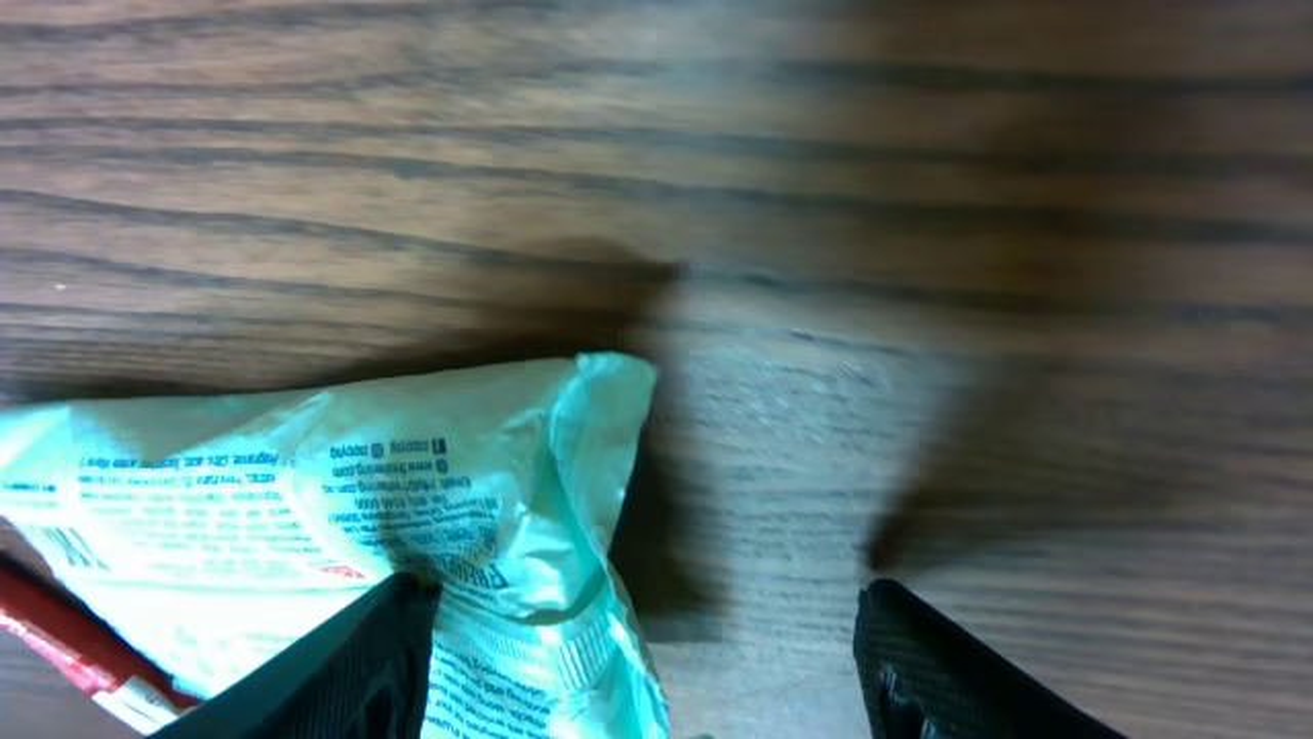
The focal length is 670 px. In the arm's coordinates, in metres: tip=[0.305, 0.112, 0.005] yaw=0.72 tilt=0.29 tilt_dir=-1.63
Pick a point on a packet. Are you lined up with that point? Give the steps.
Packet: at (220, 512)
Spot straight below the gripper: (667, 542)
Offset right in the picture ≈ -0.070 m
Offset up in the picture ≈ 0.004 m
Picture right, in the arm's axes = (cos(yaw), sin(yaw)) = (cos(0.72), sin(0.72)) = (0.752, 0.659)
Picture up, in the arm's axes = (-sin(yaw), cos(yaw)) = (-0.659, 0.752)
Move = offset right · picture right + offset up · picture up = -0.070 · (0.752, 0.659) + 0.004 · (-0.659, 0.752) = (-0.055, -0.043) m
New position = tip + move = (0.305, 0.112) + (-0.055, -0.043) = (0.250, 0.069) m
Length of the move = √((-0.055)² + (-0.043)²) = 0.070 m
Lined up (within 0.02 m)? 0.070 ≥ 0.02, so no
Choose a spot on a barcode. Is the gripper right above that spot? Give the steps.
Barcode: at (62, 536)
Spot straight below the gripper: (667, 542)
Offset right in the picture ≈ -0.108 m
Offset up in the picture ≈ -0.011 m
Picture right, in the arm's axes = (cos(yaw), sin(yaw)) = (cos(0.72), sin(0.72)) = (0.752, 0.659)
Picture up, in the arm's axes = (-sin(yaw), cos(yaw)) = (-0.659, 0.752)
Move = offset right · picture right + offset up · picture up = -0.108 · (0.752, 0.659) + (-0.011) · (-0.659, 0.752) = (-0.074, -0.079) m
New position = tip + move = (0.305, 0.112) + (-0.074, -0.079) = (0.231, 0.033) m
Length of the move = √((-0.074)² + (-0.079)²) = 0.108 m
Lined up (within 0.02 m)? 0.108 ≥ 0.02, so no
